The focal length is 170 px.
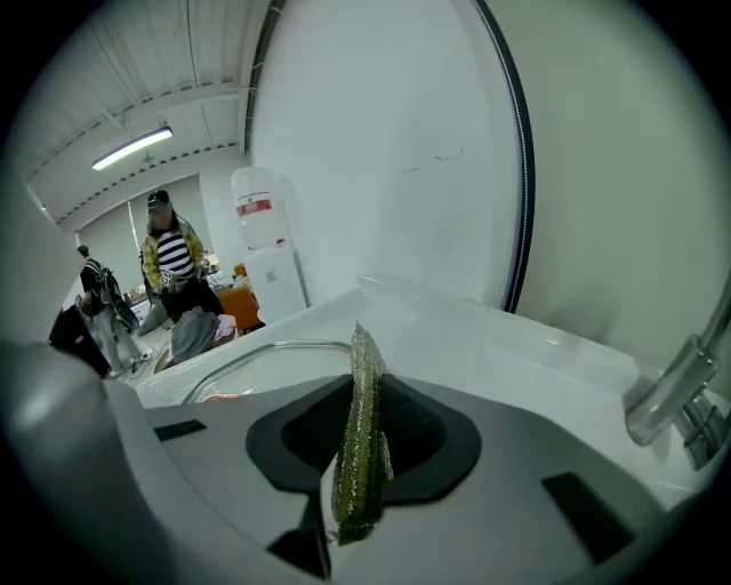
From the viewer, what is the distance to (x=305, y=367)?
0.220 metres

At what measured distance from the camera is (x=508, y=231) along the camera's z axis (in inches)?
8.62

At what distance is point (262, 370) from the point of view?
0.706 feet

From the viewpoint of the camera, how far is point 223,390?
0.590ft

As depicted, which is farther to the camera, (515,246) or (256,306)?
(256,306)

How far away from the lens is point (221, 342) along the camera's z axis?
2.772 ft

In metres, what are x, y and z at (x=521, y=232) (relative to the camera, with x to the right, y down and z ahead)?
(0.275, -0.105, 0.235)

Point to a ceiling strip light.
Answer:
(133,150)

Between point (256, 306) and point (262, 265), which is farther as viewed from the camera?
point (256, 306)

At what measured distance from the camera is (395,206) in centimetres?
28.9

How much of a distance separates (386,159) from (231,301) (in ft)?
5.790

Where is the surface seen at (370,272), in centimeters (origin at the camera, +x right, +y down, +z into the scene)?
(1.1, -4.7, 42.0)

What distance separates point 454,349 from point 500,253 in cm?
15.8

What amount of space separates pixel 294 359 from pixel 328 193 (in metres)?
0.467

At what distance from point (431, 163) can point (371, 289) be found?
10.13 inches

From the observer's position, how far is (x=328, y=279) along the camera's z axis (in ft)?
2.319

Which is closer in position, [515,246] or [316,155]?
[515,246]

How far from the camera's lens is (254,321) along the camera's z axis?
1553mm
